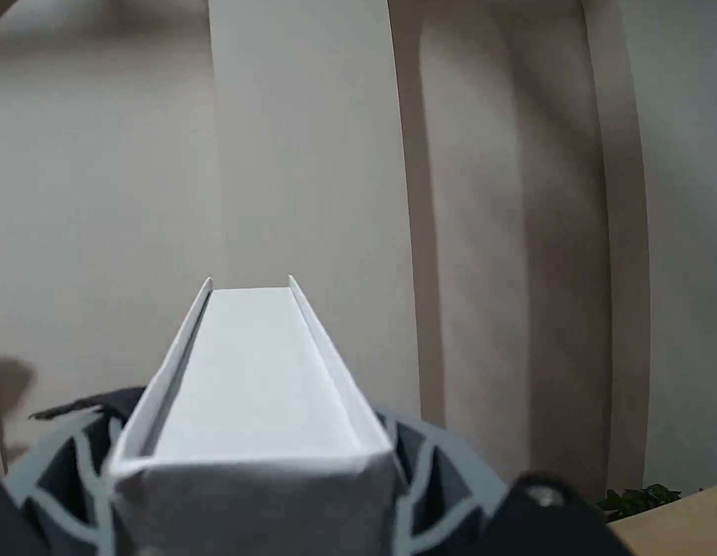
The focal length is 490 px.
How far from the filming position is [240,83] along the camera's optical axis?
1221 mm

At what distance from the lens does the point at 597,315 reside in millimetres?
1754

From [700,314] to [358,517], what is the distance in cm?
193.3

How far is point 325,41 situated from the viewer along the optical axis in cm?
126.8

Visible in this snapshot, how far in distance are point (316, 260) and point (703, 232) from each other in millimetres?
1297

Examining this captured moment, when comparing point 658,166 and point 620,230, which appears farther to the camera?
point 620,230

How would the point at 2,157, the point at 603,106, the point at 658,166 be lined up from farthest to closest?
the point at 603,106 → the point at 658,166 → the point at 2,157

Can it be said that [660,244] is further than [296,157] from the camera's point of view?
Yes

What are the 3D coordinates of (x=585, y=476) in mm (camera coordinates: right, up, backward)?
(839, -717, -1803)

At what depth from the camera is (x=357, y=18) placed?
128.5cm

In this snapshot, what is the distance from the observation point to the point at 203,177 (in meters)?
1.383

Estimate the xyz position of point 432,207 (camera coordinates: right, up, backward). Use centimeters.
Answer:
(24.3, 22.2, -158.1)

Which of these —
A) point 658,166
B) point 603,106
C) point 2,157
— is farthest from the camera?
point 603,106

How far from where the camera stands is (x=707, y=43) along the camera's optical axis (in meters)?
1.604

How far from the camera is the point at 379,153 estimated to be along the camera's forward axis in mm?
1327

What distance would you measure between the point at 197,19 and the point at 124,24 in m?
0.223

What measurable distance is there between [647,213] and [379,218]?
86.7 centimetres

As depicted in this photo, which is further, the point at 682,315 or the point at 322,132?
the point at 682,315

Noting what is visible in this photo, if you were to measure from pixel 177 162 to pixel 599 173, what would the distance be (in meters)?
1.404

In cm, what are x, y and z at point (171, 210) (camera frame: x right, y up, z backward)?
(-54.5, 20.0, -136.8)

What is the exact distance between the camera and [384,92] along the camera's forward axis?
1.318m

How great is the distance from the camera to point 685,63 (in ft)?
5.171

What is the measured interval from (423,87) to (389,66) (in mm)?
262
